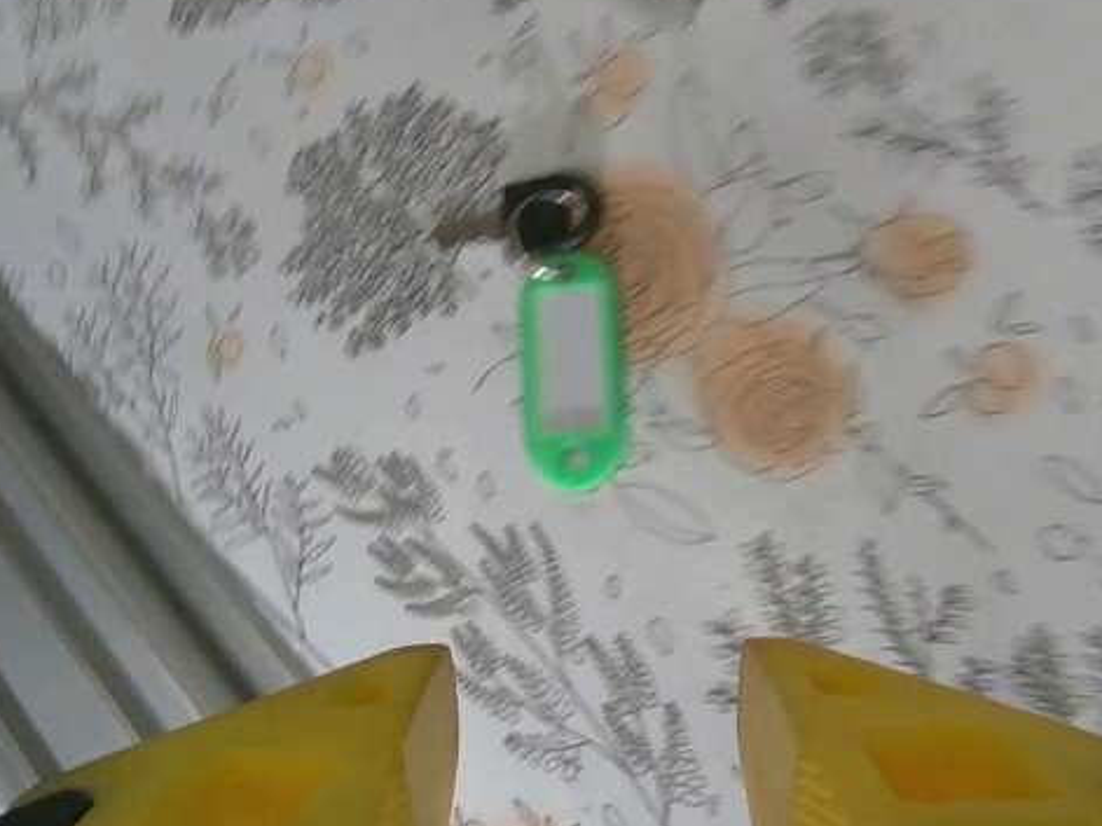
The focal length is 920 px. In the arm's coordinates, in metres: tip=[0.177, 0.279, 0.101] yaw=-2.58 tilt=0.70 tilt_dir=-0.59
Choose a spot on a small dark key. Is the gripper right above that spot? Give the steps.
Small dark key: pixel (541, 214)
Going straight down, the gripper lands at: (741, 603)
Gap right in the picture: about -0.036 m
Gap up in the picture: about 0.080 m
Picture right, in the arm's axes = (cos(yaw), sin(yaw)) = (cos(-2.58), sin(-2.58)) = (-0.846, -0.533)
Picture up, in the arm's axes = (-sin(yaw), cos(yaw)) = (0.533, -0.846)
Move = gap right * picture right + gap up * picture up = -0.036 * (-0.846, -0.533) + 0.080 * (0.533, -0.846) = (0.073, -0.048) m
Goal = tip + move = (0.177, 0.279) + (0.073, -0.048) = (0.250, 0.231) m
Length of the move = sqrt(0.073^2 + (-0.048)^2) = 0.087 m
Lined up (within 0.02 m)? 0.087 >= 0.02, so no
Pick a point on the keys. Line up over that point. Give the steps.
Keys: pixel (572, 363)
Going straight down, the gripper lands at: (741, 603)
Gap right in the picture: about -0.033 m
Gap up in the picture: about 0.048 m
Picture right, in the arm's axes = (cos(yaw), sin(yaw)) = (cos(-2.58), sin(-2.58)) = (-0.846, -0.533)
Picture up, in the arm's axes = (-sin(yaw), cos(yaw)) = (0.533, -0.846)
Move = gap right * picture right + gap up * picture up = -0.033 * (-0.846, -0.533) + 0.048 * (0.533, -0.846) = (0.054, -0.023) m
Goal = tip + move = (0.177, 0.279) + (0.054, -0.023) = (0.231, 0.256) m
Length of the move = sqrt(0.054^2 + (-0.023)^2) = 0.059 m
Lined up to begin with (within 0.02 m)? 0.059 >= 0.02, so no
